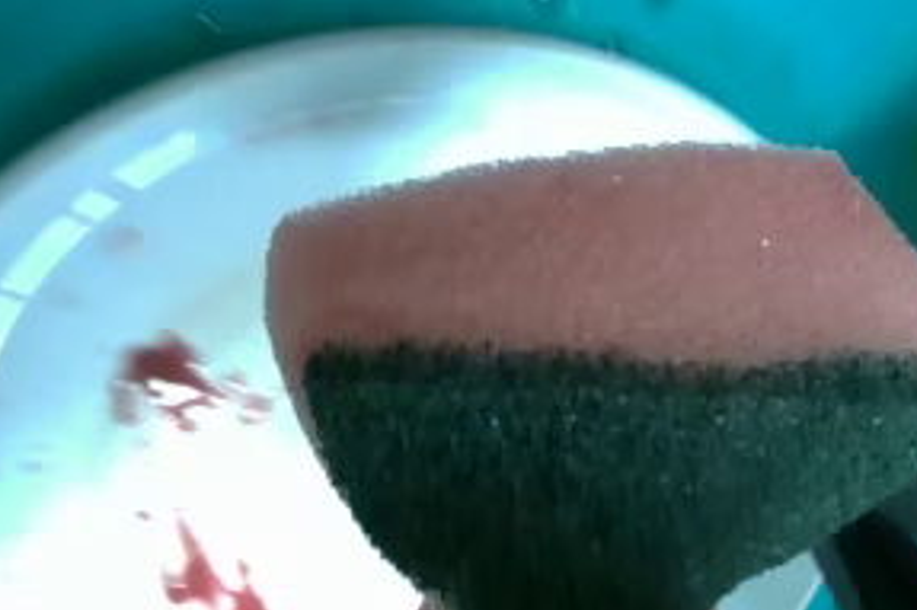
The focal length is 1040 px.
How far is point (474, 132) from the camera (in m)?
0.18
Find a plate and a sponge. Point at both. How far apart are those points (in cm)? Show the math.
Plate: at (116, 608), depth ~ 19.8 cm
Sponge: at (627, 356), depth ~ 7.4 cm
Gap across the image ~ 10.5 cm
Depth gap = 19.8 - 7.4 = 12.4 cm
Straight-line distance = sqrt(gap across the image**2 + depth gap**2) = sqrt(10.5**2 + 12.4**2) = 16.2 cm
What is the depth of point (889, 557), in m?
0.21
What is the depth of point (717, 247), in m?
0.08
